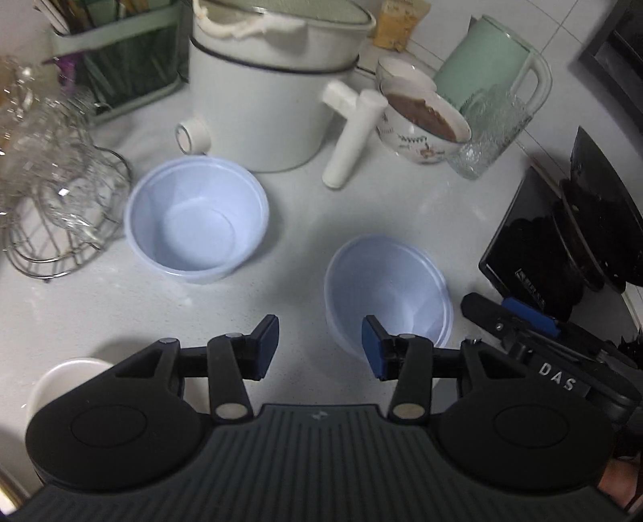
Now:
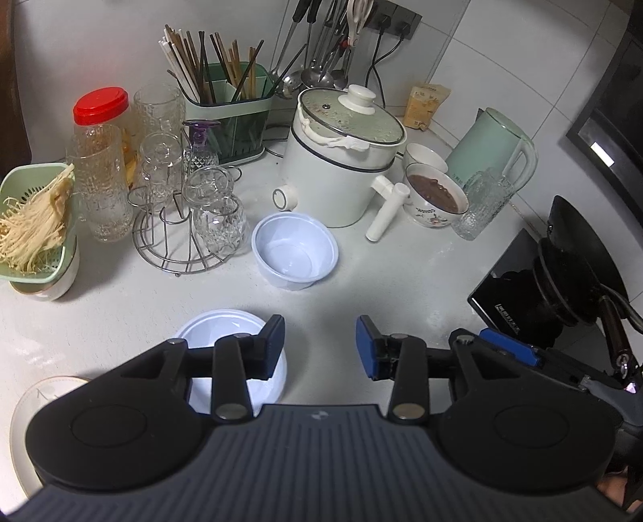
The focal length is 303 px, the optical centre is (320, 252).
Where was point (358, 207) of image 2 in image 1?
[309, 137]
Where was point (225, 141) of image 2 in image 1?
[117, 77]
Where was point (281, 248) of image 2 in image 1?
[188, 215]
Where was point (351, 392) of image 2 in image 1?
hidden
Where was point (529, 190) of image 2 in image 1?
[534, 121]
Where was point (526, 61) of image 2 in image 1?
out of view
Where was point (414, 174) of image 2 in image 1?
[392, 91]
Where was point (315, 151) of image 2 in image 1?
[223, 55]
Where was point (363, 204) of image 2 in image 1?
[317, 133]
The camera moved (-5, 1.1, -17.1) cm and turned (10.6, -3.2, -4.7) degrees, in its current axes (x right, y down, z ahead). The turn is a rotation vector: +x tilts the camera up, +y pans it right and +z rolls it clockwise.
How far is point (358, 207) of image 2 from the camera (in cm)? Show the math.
In image 1: (309, 137)
Lens distortion: too large to triangulate
Depth by eye ≈ 47.5 cm
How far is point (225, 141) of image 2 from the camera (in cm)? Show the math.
In image 1: (117, 77)
Lens distortion: too large to triangulate
Depth by eye ≈ 47.7 cm
